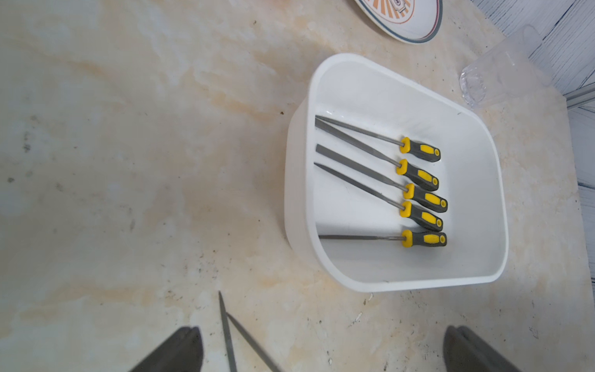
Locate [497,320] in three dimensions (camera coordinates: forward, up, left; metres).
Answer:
(0.347, -0.173, -0.276)

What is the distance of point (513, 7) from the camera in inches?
18.43

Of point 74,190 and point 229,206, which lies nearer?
point 74,190

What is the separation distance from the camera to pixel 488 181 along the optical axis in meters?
0.27

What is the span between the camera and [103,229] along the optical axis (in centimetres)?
16.3

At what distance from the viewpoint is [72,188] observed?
0.519 feet

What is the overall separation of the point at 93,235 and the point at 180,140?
0.07 metres

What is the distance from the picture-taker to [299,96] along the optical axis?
243mm

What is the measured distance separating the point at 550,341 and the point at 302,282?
0.48m

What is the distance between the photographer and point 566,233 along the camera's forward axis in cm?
51.0

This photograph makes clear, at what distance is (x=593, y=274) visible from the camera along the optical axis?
22.29 inches

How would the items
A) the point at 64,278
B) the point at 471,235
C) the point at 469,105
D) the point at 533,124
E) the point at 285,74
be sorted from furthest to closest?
the point at 533,124
the point at 469,105
the point at 471,235
the point at 285,74
the point at 64,278

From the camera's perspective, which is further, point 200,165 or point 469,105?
point 469,105

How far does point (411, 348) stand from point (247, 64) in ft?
0.99

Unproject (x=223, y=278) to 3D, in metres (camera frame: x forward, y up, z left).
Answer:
(0.190, -0.062, 0.052)

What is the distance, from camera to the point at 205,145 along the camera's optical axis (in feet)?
0.65

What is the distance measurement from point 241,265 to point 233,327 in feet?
0.13

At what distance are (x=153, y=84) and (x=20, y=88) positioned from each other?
0.07m

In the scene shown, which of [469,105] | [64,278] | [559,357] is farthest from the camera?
[559,357]

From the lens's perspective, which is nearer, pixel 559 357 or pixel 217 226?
pixel 217 226

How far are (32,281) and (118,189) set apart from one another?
5.7 centimetres

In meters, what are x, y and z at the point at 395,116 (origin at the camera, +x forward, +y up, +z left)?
(0.265, 0.068, -0.103)

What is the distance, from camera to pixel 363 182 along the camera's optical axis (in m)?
0.26
